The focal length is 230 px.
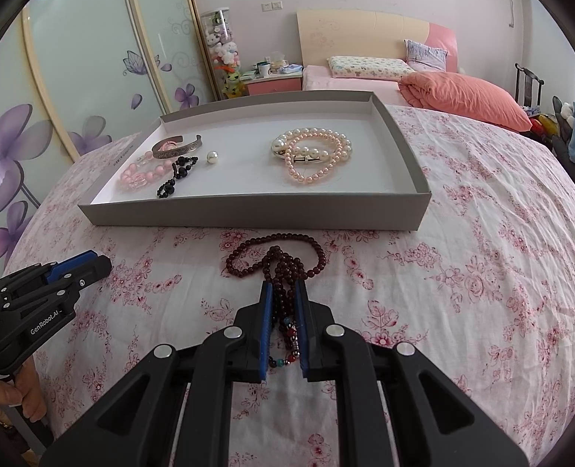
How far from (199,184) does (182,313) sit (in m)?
0.13

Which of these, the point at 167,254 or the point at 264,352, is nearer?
the point at 264,352

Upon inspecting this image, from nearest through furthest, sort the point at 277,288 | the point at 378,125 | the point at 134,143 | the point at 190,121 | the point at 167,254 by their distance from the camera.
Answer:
the point at 277,288 < the point at 167,254 < the point at 378,125 < the point at 134,143 < the point at 190,121

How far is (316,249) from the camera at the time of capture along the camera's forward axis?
0.472 ft

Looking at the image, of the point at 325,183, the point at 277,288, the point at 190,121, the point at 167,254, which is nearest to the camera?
the point at 277,288

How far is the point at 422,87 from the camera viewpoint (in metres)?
0.79

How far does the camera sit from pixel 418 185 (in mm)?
134

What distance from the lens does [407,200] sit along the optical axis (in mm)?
120

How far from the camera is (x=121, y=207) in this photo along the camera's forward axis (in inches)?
6.19

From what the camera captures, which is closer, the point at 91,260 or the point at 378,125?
the point at 91,260

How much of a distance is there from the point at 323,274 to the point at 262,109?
0.24 meters

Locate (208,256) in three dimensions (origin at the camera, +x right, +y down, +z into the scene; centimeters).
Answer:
(-5.5, 1.6, 15.2)

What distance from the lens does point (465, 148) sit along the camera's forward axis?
0.20 m

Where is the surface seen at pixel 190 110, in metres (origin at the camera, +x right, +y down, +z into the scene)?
(-0.146, -0.184, 0.287)

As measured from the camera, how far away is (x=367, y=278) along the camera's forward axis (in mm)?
128

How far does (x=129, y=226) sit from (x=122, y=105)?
1223 millimetres

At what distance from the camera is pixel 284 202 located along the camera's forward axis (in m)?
0.13

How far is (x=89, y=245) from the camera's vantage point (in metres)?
0.18

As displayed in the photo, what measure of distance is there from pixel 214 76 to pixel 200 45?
14.52 inches

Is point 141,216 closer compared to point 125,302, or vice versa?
point 125,302

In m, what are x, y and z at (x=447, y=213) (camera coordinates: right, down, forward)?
(0.126, -0.015, 0.148)

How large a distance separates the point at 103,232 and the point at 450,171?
14.27 inches

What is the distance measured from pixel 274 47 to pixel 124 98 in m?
1.37
